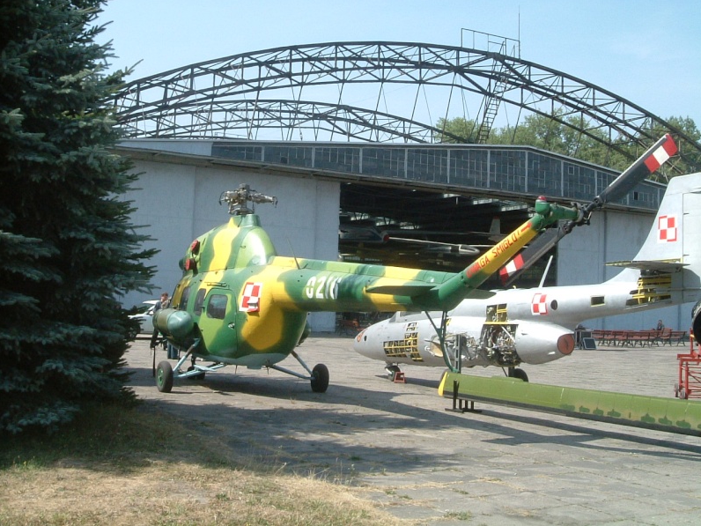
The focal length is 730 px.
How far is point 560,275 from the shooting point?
44.4 metres

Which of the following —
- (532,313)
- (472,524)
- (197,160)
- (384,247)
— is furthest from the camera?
(384,247)

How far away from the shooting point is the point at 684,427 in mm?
9033

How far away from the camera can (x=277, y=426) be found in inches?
419

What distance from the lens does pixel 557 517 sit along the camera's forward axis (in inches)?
255

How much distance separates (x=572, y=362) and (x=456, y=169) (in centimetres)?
1578

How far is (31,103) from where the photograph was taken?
7.91 m

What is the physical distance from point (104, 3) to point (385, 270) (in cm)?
554

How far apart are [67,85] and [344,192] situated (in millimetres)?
34873

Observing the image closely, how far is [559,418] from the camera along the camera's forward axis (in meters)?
13.0

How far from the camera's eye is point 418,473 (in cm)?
808

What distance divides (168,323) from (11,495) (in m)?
7.62

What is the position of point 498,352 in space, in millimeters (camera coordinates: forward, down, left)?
(16142, 1999, -3303)

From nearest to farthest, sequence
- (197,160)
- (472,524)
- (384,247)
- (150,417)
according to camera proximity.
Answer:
(472,524), (150,417), (197,160), (384,247)

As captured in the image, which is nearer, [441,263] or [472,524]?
[472,524]

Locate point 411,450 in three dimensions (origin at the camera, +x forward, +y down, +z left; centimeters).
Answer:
(940, 243, -79)

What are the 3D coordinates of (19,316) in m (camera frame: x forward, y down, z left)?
(8.00, 0.59, 3.65)

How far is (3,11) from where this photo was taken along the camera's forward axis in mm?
7776

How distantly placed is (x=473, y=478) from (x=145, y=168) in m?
29.9

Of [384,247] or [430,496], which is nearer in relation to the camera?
[430,496]

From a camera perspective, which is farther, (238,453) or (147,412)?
(147,412)

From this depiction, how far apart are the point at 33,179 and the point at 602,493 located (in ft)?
22.4

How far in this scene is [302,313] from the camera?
13.2m
